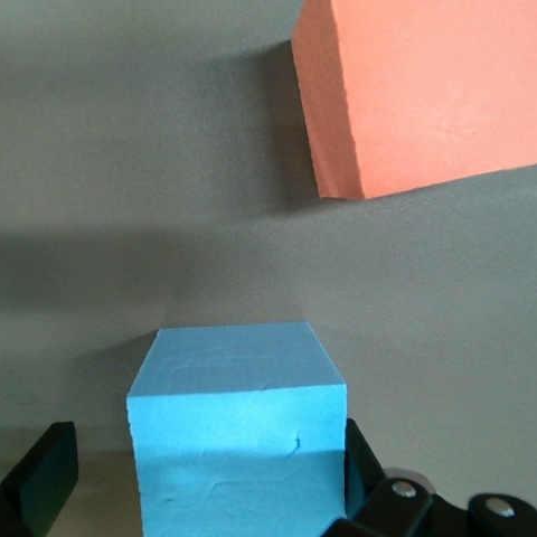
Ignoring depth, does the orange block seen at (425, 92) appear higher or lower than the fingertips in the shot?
Higher.
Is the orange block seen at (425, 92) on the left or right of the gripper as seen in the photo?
Right.
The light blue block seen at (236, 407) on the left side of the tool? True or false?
False.
